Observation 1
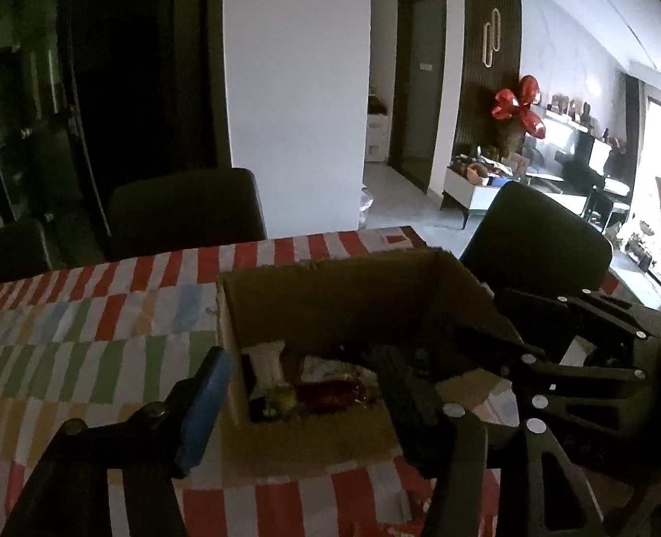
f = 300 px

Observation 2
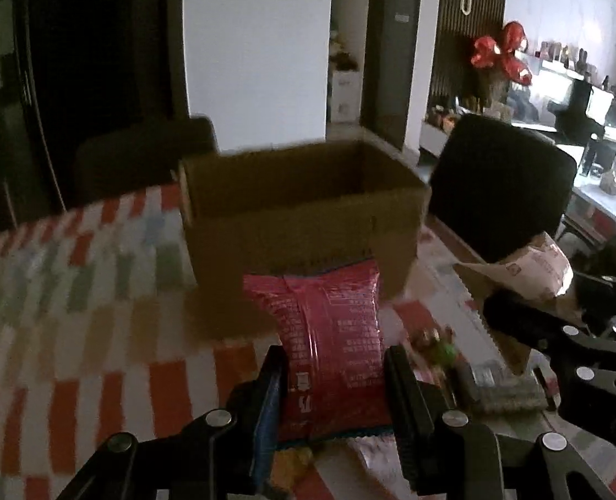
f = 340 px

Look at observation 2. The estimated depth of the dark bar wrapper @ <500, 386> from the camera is two hundred sixty-seven millimetres.
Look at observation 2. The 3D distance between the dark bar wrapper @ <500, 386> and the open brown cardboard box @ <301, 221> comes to two hundred forty-three millimetres.
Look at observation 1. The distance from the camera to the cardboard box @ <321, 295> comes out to two hundred ninety-five millimetres.
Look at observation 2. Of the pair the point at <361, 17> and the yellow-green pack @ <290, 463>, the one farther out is the point at <361, 17>.
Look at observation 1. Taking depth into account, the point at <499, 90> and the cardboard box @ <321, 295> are two thousand seven hundred fifteen millimetres apart.
